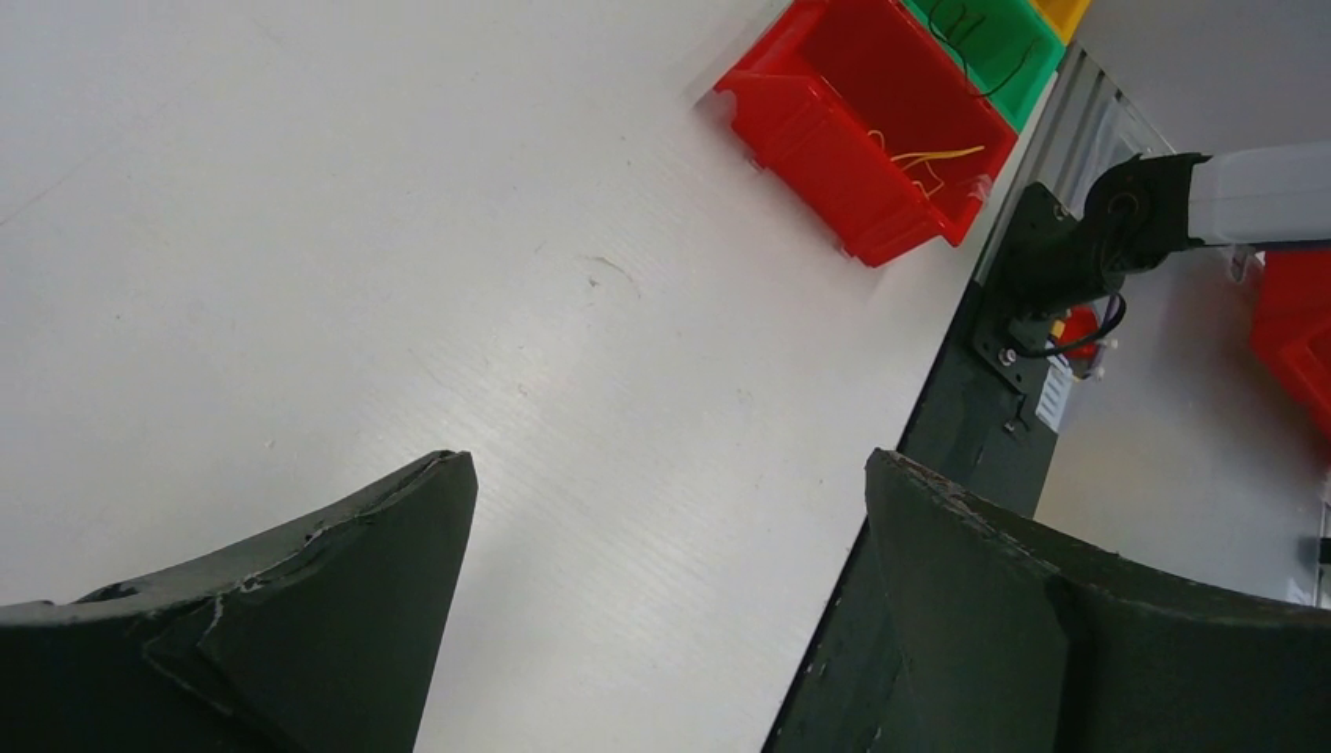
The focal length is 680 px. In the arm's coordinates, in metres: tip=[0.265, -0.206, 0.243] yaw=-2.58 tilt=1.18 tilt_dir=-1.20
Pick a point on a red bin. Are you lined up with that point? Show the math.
Red bin: at (898, 129)
Where the gripper would land if it went straight down: (485, 522)
Gap right in the image ≈ 0.274 m
Gap up in the image ≈ 0.295 m
Image right, in the arm's axes = (cos(yaw), sin(yaw)) = (cos(-2.58), sin(-2.58)) = (-0.846, -0.533)
Image up, in the arm's axes = (-sin(yaw), cos(yaw)) = (0.533, -0.846)
Move = gap right × image right + gap up × image up = 0.274 × (-0.846, -0.533) + 0.295 × (0.533, -0.846) = (-0.075, -0.396) m
New position = tip + move = (0.265, -0.206) + (-0.075, -0.396) = (0.190, -0.602) m
Length of the move = √((-0.075)² + (-0.396)²) = 0.403 m
Lined up (within 0.02 m)? 0.403 ≥ 0.02, so no
